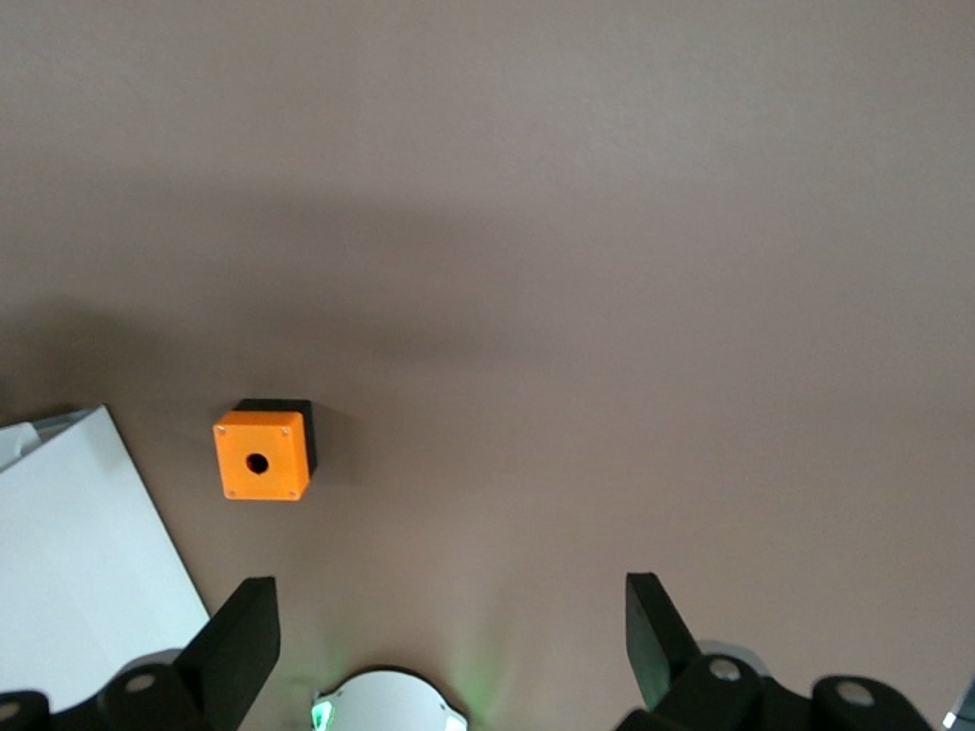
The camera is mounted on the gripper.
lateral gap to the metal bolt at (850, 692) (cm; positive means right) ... +6.8
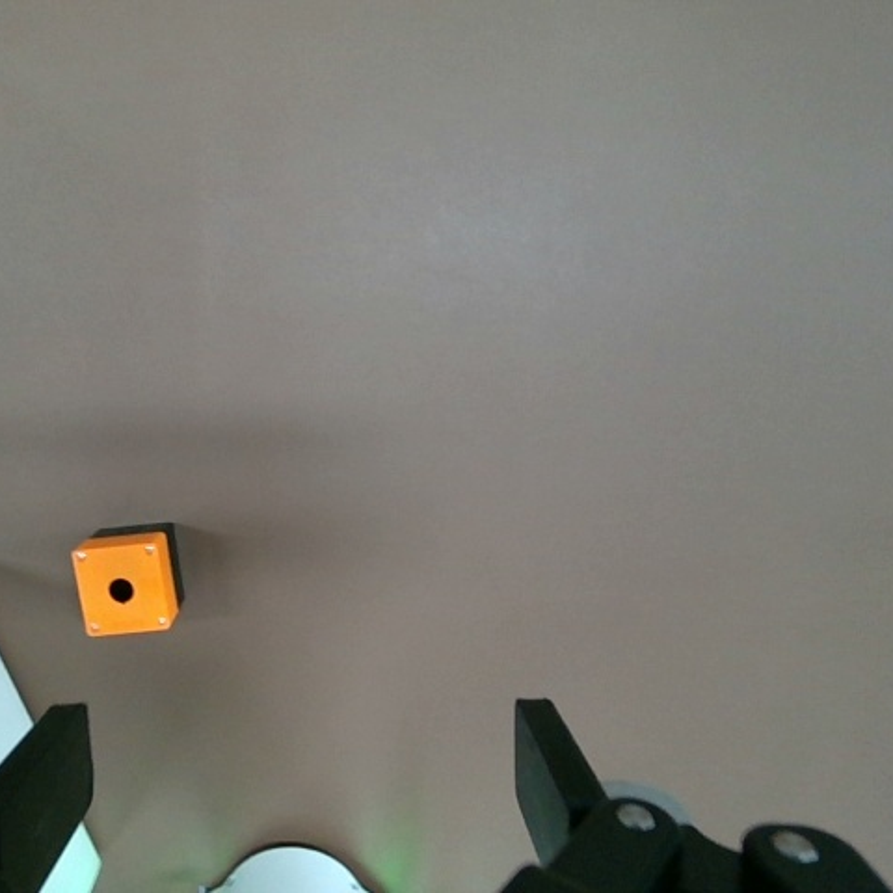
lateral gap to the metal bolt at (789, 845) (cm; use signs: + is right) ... +6.8
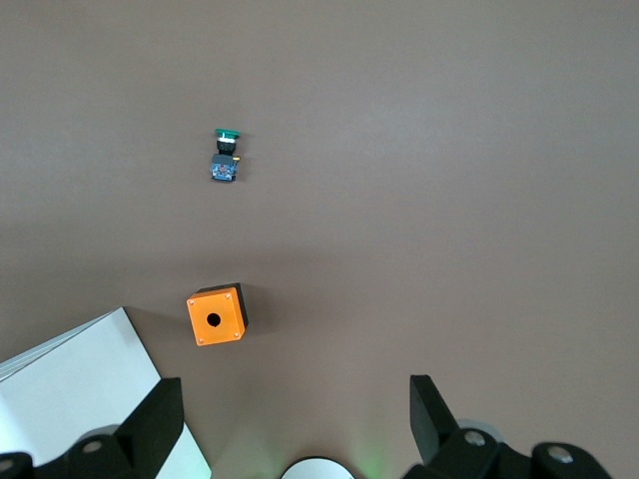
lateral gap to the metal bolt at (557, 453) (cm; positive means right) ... +6.8
